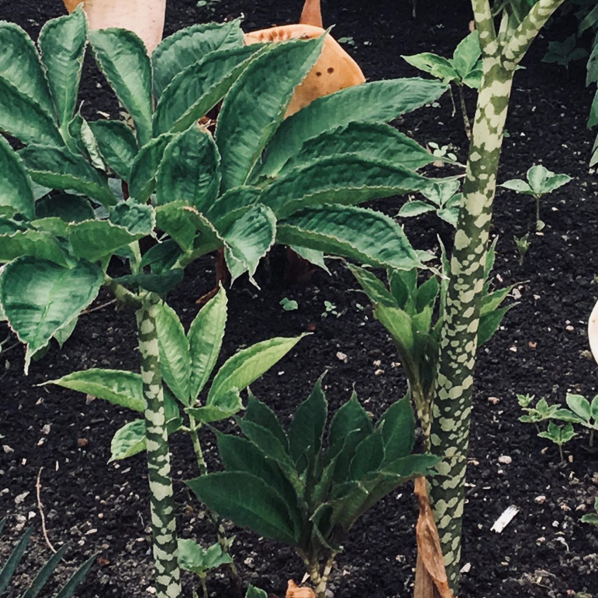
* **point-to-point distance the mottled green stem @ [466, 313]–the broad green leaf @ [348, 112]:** 0.21 metres
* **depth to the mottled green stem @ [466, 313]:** 1.26 metres
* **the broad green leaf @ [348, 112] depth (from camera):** 1.12 metres
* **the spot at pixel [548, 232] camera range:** 1.98 metres
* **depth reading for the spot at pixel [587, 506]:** 1.61 metres
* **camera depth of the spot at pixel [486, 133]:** 1.21 metres
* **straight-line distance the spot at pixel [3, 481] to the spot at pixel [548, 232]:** 0.67 metres
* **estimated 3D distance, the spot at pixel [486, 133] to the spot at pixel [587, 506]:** 0.52 metres
